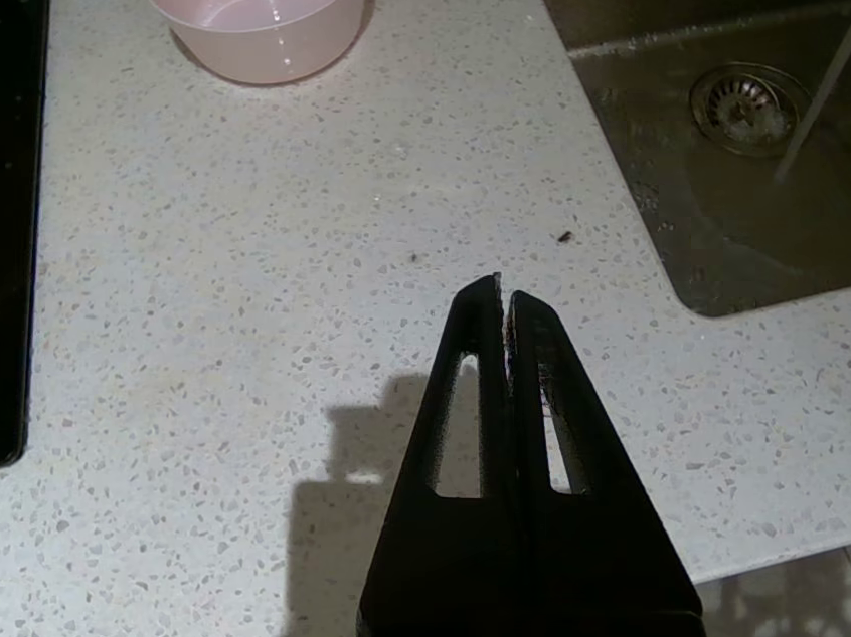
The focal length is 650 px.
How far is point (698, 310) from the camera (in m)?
0.29
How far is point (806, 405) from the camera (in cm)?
26.7
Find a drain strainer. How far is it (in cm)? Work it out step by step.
Location: (748, 98)
Opposite edges: (696, 82), (794, 129)
Span in the image = √((794 - 696)² + (129 - 82)²) = 109 px
Real span ≈ 10.2 cm
Distance from the camera = focal length · real span / span in the image = 650 · 10.2 / 109 = 60.8 cm
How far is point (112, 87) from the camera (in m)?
0.36
